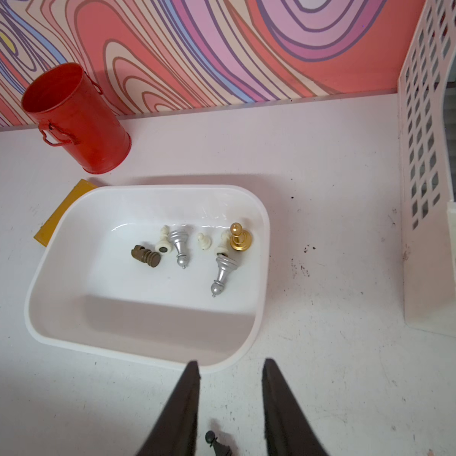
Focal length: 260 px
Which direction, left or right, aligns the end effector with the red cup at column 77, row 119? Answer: That's left.
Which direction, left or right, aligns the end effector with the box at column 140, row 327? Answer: That's left.
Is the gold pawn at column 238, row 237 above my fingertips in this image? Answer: Yes.
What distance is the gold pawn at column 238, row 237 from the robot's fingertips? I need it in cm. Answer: That's about 20.5 cm.
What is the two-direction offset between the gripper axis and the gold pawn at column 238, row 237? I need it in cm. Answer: Go 0.5 cm right and 5.4 cm down.
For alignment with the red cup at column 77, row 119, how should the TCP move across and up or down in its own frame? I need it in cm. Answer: Go 21.4 cm left and 5.5 cm up.
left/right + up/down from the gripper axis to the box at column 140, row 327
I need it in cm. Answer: Go 10.6 cm left and 13.8 cm down.
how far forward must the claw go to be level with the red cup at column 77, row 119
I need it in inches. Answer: 12.2 in in the pointing direction.
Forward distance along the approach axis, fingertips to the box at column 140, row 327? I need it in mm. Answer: 150 mm along the approach axis.
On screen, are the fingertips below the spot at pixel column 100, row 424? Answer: No.
